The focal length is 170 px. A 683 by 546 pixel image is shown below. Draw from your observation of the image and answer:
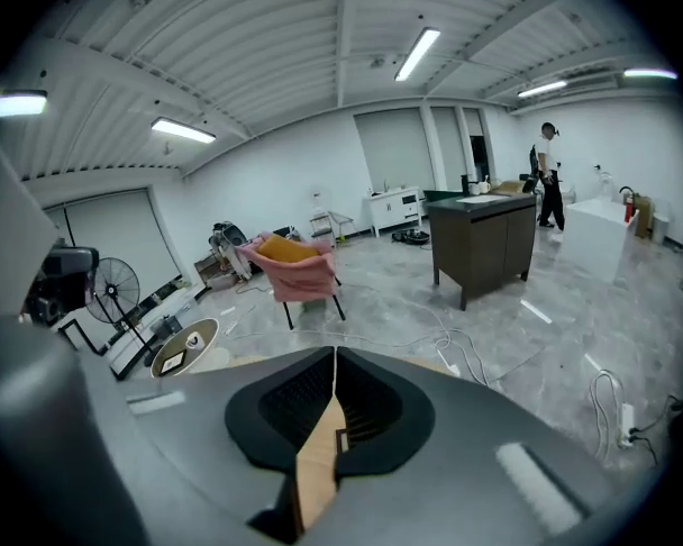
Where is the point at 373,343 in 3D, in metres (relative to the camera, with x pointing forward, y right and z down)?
(1.158, 0.230, 0.502)

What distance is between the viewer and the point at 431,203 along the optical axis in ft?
3.938

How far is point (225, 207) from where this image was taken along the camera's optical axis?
334.5cm

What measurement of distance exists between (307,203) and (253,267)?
1.803 m

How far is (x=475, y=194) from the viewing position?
44.31 inches

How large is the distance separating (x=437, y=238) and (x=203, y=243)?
4.922 meters

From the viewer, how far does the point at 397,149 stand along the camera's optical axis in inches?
123.30

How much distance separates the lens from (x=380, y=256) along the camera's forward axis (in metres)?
2.462

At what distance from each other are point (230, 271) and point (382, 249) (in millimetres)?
3133

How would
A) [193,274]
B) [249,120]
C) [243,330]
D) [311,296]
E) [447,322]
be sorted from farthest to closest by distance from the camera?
[193,274]
[249,120]
[243,330]
[311,296]
[447,322]

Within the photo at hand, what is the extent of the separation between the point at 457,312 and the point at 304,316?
137.2 centimetres

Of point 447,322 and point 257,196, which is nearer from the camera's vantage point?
point 447,322

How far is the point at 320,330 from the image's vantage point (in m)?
1.425

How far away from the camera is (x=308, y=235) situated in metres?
3.750

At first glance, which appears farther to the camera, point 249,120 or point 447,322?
point 249,120

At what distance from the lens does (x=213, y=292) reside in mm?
3252

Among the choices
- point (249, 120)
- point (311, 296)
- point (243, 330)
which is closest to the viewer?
point (311, 296)

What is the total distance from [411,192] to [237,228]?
3.375m

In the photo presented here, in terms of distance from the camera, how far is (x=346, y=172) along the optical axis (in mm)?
3226

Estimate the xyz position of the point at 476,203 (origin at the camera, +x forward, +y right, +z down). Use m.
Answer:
(0.890, 0.879, -0.443)

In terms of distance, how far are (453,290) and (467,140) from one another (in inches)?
162.78

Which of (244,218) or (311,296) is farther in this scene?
(244,218)

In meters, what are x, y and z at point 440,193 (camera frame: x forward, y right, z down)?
(2.885, 1.951, -1.540)
